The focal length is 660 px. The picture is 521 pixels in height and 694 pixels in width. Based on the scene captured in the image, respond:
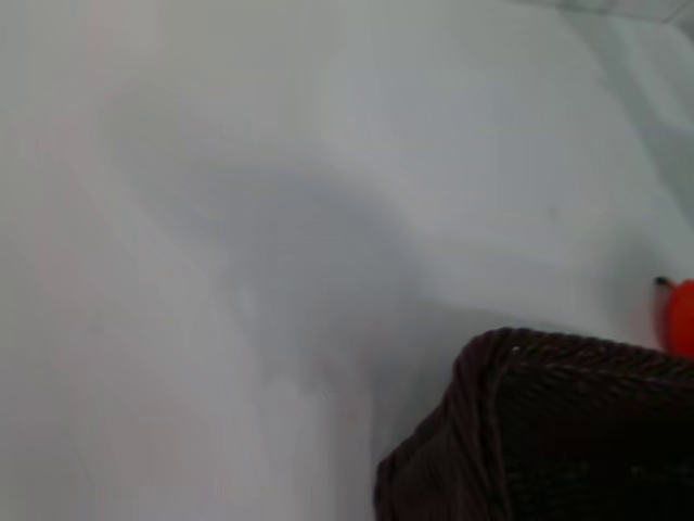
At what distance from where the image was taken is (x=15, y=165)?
0.292 m

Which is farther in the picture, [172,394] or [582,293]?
[582,293]

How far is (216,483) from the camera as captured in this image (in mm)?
270

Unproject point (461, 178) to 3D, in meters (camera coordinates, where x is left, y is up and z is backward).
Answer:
(-0.082, 0.057, -0.446)

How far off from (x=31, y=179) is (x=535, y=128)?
37.6 centimetres

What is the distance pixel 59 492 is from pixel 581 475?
0.264m

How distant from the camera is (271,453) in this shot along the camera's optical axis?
0.944 feet

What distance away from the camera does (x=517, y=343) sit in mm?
264

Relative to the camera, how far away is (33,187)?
0.955ft

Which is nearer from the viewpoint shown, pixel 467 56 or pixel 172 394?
pixel 172 394

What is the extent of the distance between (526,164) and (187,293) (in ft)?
0.968

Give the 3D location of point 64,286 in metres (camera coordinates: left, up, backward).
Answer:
(0.115, -0.009, -0.277)

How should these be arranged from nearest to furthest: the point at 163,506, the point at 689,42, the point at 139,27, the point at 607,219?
the point at 163,506 < the point at 139,27 < the point at 607,219 < the point at 689,42

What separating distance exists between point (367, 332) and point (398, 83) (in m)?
0.201

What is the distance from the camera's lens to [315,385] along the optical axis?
1.031ft

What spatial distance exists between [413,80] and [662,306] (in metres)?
0.248

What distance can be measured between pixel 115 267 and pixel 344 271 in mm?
120

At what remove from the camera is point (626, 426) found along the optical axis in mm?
335

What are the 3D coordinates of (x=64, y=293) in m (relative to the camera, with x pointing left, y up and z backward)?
(0.114, -0.013, -0.276)

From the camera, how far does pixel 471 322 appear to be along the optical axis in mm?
387

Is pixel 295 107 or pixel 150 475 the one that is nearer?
pixel 150 475

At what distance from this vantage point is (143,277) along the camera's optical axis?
0.296 meters

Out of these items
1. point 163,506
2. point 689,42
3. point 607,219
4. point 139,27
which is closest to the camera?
point 163,506
